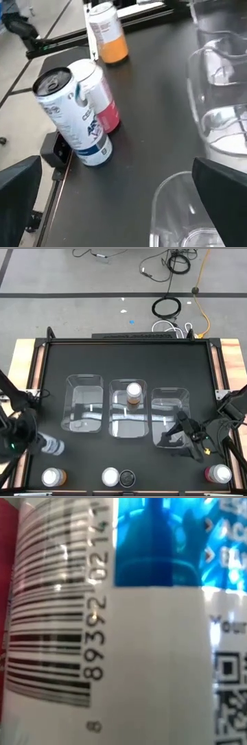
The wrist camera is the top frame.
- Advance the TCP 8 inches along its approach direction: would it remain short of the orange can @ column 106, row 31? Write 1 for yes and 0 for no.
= 1
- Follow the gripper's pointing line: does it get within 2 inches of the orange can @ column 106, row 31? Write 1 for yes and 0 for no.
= 0
